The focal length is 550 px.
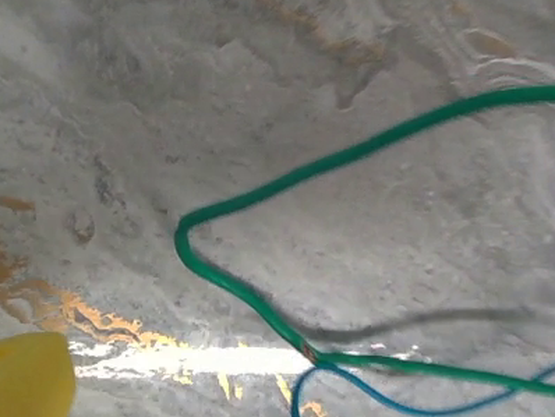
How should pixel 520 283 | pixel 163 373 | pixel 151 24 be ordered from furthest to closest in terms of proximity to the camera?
pixel 520 283
pixel 163 373
pixel 151 24

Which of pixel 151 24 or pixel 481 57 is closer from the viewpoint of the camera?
pixel 151 24

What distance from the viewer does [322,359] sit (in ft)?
0.460

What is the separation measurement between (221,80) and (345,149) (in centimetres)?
3.3

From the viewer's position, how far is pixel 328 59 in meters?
0.121

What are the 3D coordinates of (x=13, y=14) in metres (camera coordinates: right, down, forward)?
(-0.050, -0.037, 0.104)

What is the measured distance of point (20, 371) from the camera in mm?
84

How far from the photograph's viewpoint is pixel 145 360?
0.421ft

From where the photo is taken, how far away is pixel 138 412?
0.430 ft

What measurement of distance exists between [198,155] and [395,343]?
0.234 ft

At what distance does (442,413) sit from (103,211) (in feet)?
0.349

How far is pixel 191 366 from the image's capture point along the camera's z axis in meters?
0.132

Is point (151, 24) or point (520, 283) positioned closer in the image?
point (151, 24)

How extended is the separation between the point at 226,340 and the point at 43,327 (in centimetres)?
4.0

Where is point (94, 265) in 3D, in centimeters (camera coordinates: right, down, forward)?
(-3.9, 1.2, 12.0)

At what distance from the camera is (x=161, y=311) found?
12.6 cm

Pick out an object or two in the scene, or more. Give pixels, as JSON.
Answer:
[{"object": "green cable", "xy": [416, 123]}, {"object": "blue cable", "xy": [294, 412]}]

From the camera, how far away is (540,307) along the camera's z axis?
0.508 feet
